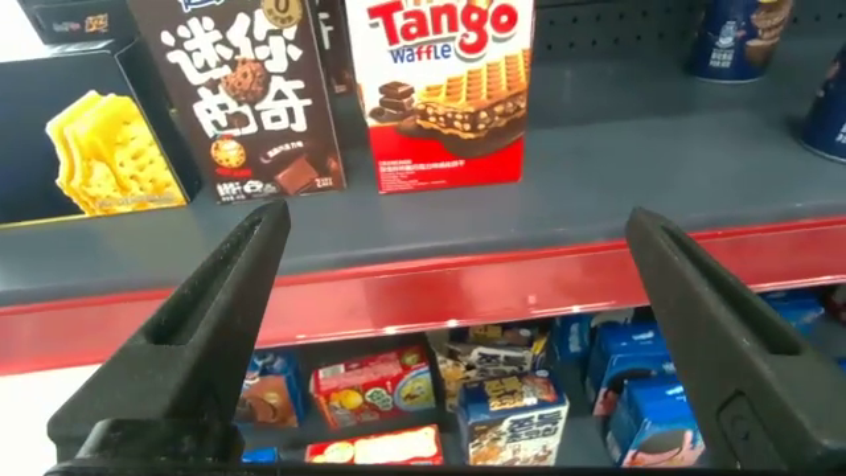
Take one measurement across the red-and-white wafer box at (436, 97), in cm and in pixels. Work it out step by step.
True size ~ 10.0 cm
Endpoints: (358, 97), (528, 97)
Size in pixels = 528 - 358 = 170 px
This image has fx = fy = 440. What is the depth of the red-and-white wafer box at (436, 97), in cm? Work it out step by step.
Distance from the camera = focal length * true size / size in pixels = 440 * 10.0 / 170 = 25.9 cm
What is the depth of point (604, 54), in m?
0.481
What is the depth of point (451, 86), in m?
0.252
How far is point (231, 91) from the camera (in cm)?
25.2
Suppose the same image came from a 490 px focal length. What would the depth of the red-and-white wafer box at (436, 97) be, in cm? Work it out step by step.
Distance from the camera = focal length * true size / size in pixels = 490 * 10.0 / 170 = 28.8 cm
